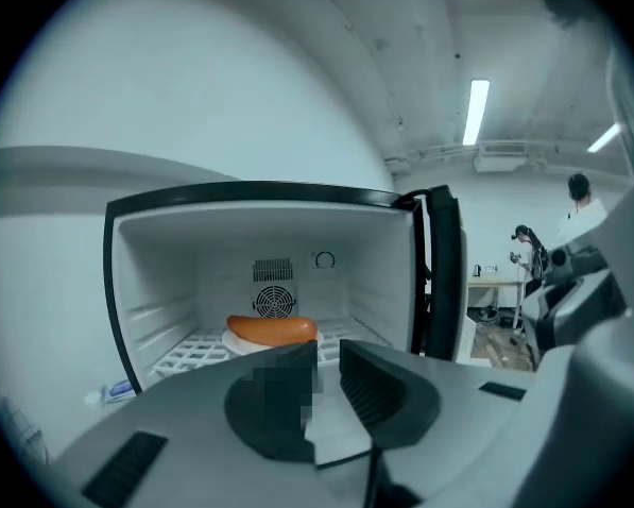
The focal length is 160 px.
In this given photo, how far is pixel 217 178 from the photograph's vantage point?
1.671 ft

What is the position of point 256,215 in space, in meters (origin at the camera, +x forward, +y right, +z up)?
(0.173, -0.068, 0.043)

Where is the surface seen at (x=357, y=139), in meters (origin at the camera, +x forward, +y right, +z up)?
(1.473, 0.407, 1.216)

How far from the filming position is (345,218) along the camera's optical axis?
204 millimetres

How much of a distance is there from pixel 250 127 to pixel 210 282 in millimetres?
652

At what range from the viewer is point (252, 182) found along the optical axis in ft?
0.505

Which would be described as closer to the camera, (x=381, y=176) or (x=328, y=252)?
(x=328, y=252)

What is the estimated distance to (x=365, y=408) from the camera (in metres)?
0.063

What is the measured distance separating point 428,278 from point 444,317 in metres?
0.052

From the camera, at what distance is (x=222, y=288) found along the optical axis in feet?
1.074

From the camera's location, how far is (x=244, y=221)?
7.54 inches

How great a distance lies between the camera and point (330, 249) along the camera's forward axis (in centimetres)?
37.9

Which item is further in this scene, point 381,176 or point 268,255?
point 381,176

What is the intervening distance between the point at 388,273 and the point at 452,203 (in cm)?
13.0

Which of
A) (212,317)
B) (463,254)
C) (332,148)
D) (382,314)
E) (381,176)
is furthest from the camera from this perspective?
(381,176)

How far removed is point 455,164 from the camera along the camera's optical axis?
2268 millimetres

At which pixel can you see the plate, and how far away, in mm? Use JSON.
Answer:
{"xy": [240, 344], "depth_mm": 223}

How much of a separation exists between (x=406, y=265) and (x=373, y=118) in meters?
2.381
